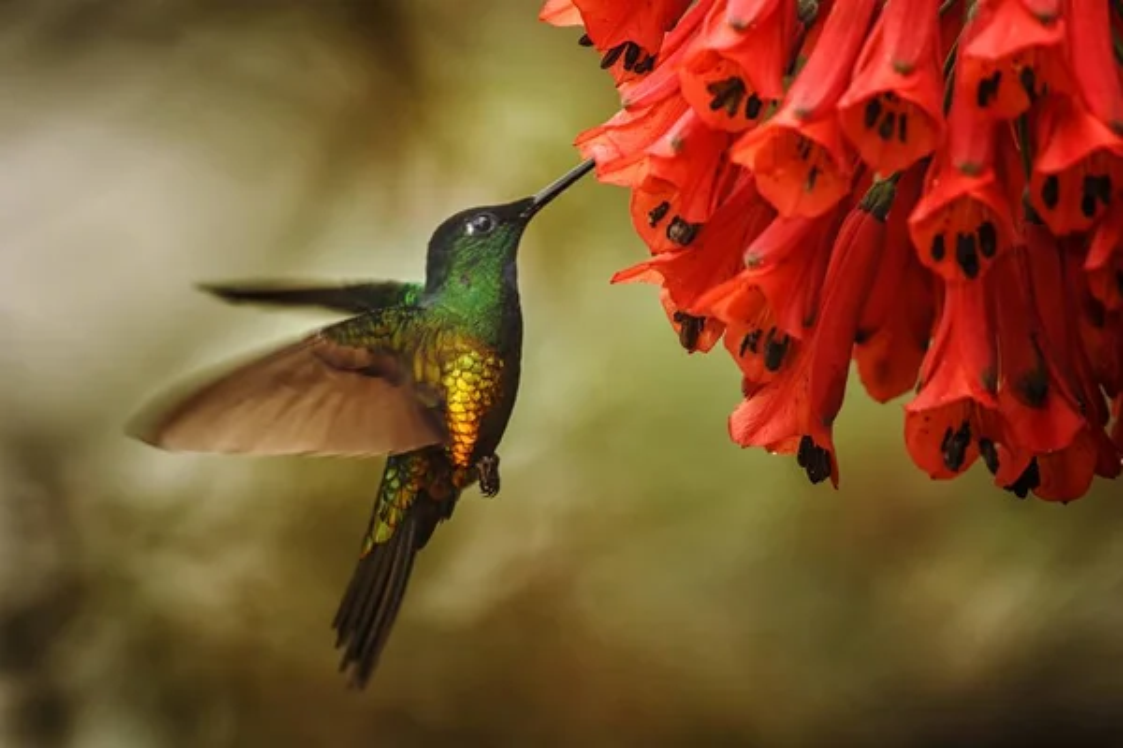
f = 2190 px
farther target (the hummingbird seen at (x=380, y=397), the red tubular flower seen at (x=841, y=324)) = hummingbird
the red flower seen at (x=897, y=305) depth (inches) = 16.5
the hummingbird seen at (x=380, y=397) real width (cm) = 8.9
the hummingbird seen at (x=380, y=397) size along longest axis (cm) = 14.4
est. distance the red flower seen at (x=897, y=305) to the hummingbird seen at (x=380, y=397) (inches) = 6.7
